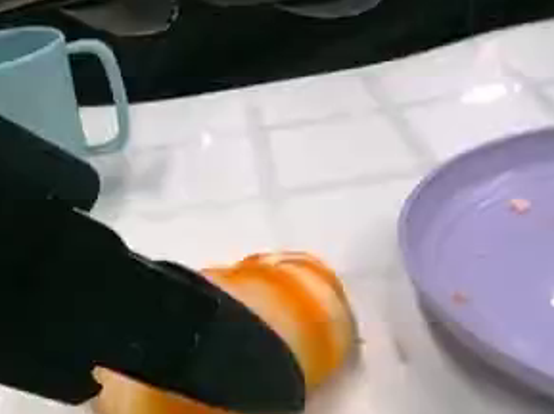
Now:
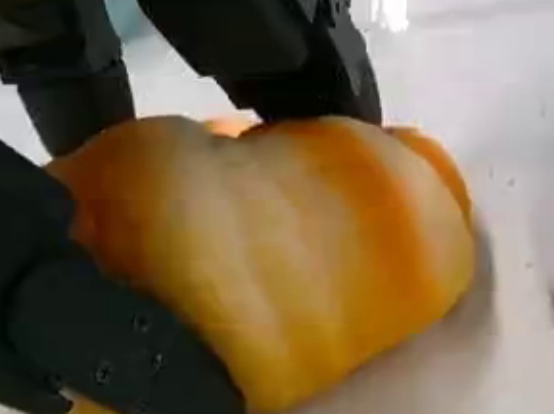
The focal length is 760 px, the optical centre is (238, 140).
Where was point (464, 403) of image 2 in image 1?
[364, 400]
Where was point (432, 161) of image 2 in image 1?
[333, 277]
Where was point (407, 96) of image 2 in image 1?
[294, 241]
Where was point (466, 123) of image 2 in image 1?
[334, 256]
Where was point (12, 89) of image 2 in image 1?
out of view
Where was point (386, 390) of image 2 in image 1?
[322, 400]
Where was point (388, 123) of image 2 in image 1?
[287, 258]
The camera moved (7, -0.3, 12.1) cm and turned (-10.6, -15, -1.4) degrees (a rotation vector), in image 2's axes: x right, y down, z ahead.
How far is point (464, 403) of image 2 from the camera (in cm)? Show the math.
In image 1: (364, 400)
Lens distortion: small
Without the rotation = (364, 400) rotated by (10.6, 15, 1.4) degrees = (567, 270)
Shift in y = 270 - 403 = -133 px
Pixels from centre = 270 - 140 = 130 px
Depth = (focal length * move down - pixels from centre * move ahead) / shift = (760 * (-0.3) - 130 * 12.1) / (-133) = (-228 - 1573) / (-133) = -1801 / (-133) = 13.5 cm
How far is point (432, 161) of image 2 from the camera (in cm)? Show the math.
In image 1: (333, 277)
Lens distortion: small
Without the rotation = (333, 277) rotated by (10.6, 15, 1.4) degrees = (542, 144)
Shift in x = 542 - 432 = 110 px
Pixels from centre = 542 - 238 = 304 px
Depth = (focal length * move right - pixels from centre * move ahead) / shift = (760 * 7 - 304 * 12.1) / 110 = (5320 - 3678.4) / 110 = 1641.6 / 110 = 14.9 cm
